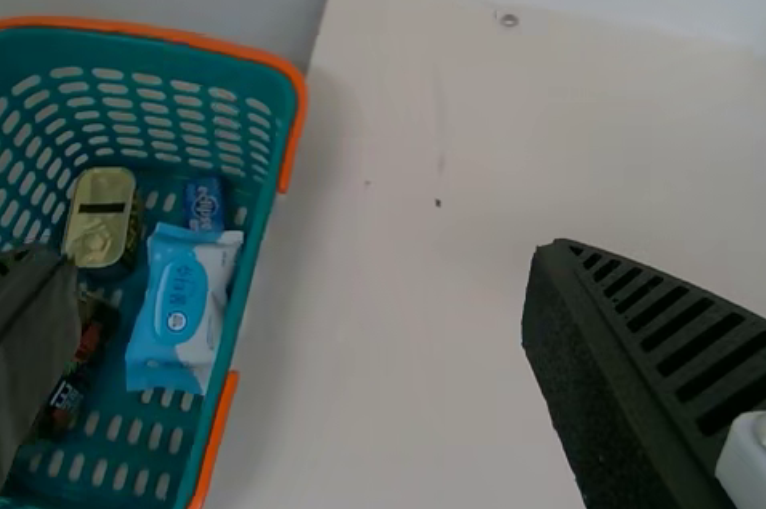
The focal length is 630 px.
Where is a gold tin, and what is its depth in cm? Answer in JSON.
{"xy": [104, 216], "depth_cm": 57.3}
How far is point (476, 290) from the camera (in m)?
0.464
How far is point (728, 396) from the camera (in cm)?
7.4
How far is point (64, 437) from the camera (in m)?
0.527
